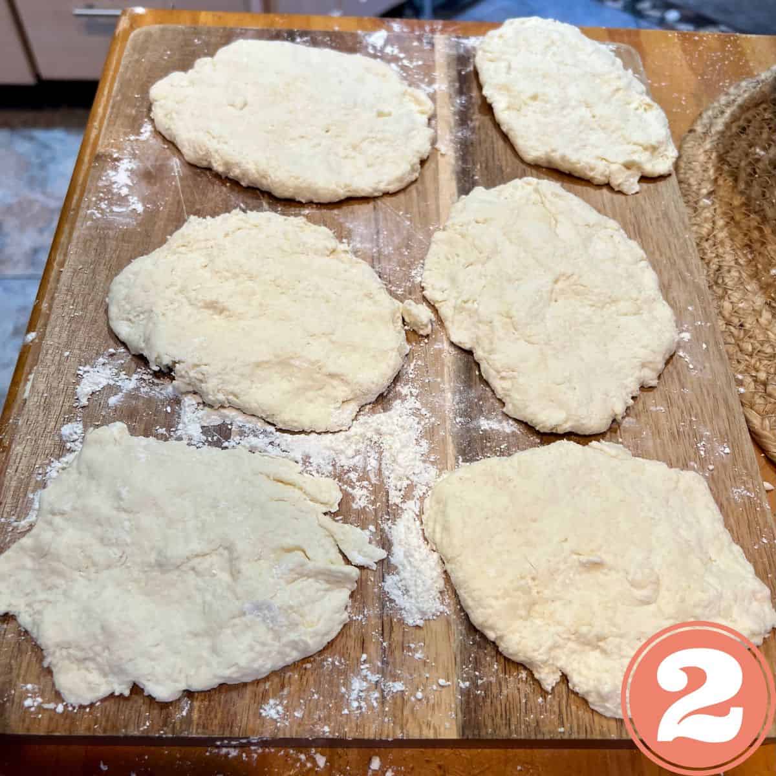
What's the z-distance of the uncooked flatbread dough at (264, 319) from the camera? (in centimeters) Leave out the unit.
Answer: 47.1
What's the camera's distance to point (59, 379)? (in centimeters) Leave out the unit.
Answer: 45.7
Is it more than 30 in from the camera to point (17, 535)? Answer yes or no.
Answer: No.
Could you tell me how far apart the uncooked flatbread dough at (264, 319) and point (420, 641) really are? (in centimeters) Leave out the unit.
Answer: 16.0
